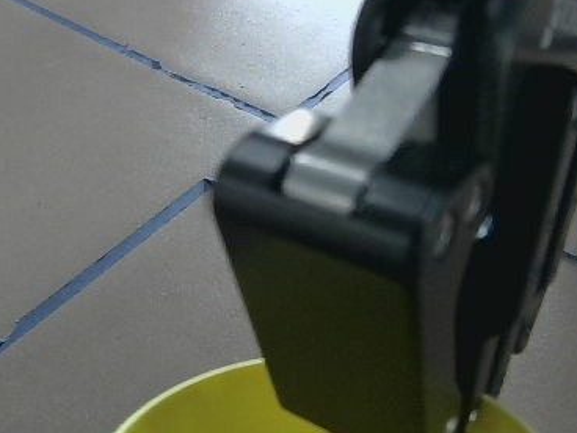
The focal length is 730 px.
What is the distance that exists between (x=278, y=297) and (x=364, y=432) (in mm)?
40

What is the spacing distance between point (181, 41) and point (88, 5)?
117 millimetres

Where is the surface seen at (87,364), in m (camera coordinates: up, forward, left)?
(-0.079, 0.393, 0.108)

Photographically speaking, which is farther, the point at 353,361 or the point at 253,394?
the point at 253,394

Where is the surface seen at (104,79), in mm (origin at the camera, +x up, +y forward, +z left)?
(116, 603, 155)

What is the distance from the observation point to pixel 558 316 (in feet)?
1.463

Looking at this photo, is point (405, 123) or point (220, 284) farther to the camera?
point (220, 284)

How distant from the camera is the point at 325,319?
12.5 cm

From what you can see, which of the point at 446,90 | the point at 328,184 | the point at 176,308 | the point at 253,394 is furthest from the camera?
the point at 176,308

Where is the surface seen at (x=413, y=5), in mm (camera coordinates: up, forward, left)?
(41, 142, -24)

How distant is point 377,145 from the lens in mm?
117

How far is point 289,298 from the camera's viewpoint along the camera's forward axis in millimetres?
125

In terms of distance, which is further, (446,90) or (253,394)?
(253,394)

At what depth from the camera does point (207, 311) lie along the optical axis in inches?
16.80

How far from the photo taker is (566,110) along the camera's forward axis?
15.4 cm

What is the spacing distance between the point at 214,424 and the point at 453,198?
93mm

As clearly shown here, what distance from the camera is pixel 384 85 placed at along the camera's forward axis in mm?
136

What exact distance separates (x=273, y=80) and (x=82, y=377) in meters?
0.320

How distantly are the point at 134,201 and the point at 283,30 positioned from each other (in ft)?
0.898

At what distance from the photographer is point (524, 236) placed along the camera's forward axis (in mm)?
164

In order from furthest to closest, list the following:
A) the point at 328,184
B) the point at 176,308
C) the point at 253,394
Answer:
1. the point at 176,308
2. the point at 253,394
3. the point at 328,184

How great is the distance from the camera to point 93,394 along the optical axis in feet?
1.248

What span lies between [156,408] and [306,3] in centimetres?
61.7
